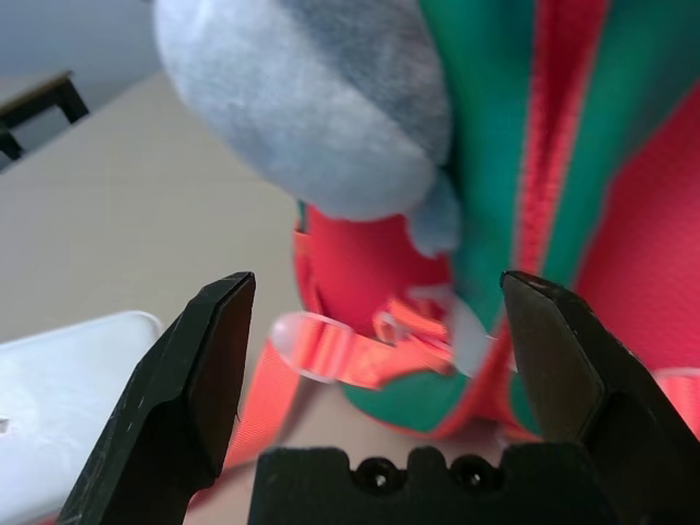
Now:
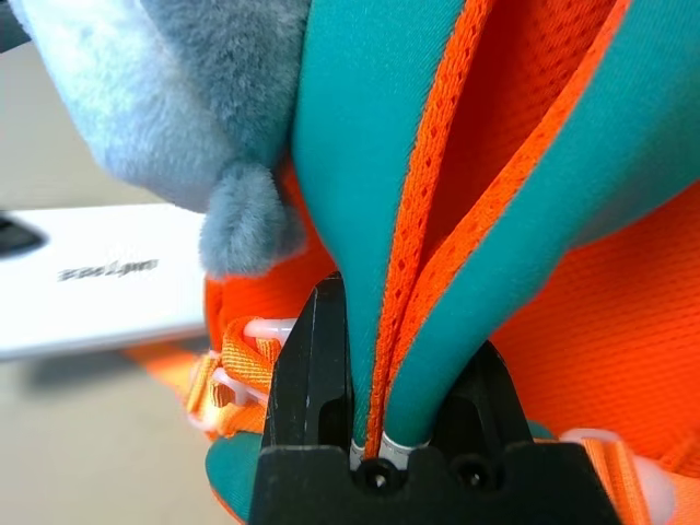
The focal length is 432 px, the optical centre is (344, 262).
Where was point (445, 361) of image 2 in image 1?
moved
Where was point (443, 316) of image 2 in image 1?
moved
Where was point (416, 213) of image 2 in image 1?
moved
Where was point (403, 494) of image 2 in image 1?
on the gripper
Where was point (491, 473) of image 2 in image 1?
on the gripper
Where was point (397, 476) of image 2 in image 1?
on the gripper
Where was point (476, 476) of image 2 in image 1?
on the gripper
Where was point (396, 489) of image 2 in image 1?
on the gripper
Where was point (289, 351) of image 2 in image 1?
on the gripper
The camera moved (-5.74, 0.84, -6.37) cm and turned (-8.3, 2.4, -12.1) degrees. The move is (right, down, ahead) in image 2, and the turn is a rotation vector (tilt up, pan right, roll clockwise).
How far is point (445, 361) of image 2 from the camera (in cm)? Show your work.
Match in image 1: it moved, so can't triangulate
Depth by eye ≈ 7.4 cm
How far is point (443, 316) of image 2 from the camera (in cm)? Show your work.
Match in image 1: it moved, so can't triangulate
Depth by eye ≈ 7.1 cm
